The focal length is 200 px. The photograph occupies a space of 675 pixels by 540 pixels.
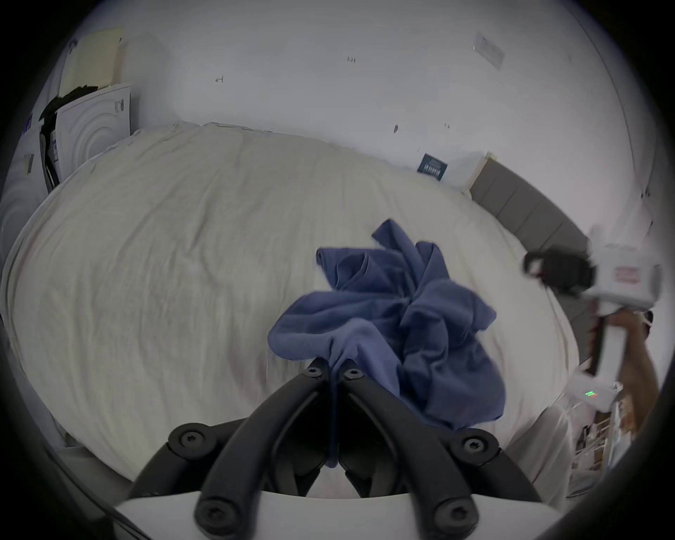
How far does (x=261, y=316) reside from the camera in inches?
7.81

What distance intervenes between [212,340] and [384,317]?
0.181 metres

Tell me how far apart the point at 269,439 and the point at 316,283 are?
20.8 cm

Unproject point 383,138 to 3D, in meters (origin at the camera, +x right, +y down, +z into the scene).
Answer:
(0.251, -0.731, 0.933)

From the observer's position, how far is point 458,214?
0.613 metres

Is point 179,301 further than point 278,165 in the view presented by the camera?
No

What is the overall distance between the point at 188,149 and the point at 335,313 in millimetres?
617

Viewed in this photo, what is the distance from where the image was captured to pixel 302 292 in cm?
23.5

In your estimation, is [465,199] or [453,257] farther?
[465,199]

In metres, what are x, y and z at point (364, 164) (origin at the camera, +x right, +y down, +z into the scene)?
(0.099, -0.395, 0.670)

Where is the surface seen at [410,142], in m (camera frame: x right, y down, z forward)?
(0.422, -0.744, 0.956)

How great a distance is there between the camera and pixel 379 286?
244 mm

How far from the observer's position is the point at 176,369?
13.0 cm

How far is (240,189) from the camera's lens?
325mm

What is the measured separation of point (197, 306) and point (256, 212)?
17.9 centimetres

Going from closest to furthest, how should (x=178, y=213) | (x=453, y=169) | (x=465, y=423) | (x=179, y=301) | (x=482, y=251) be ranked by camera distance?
(x=465, y=423) → (x=179, y=301) → (x=178, y=213) → (x=482, y=251) → (x=453, y=169)

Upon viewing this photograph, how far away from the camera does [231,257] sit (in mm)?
230

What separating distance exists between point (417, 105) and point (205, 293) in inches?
48.94

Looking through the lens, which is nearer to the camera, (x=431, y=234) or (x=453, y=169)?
(x=431, y=234)

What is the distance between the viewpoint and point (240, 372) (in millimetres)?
154

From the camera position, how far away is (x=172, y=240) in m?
0.210

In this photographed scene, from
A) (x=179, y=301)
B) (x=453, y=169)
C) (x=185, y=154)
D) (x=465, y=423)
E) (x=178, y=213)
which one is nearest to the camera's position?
(x=465, y=423)

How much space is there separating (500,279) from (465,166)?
0.943m
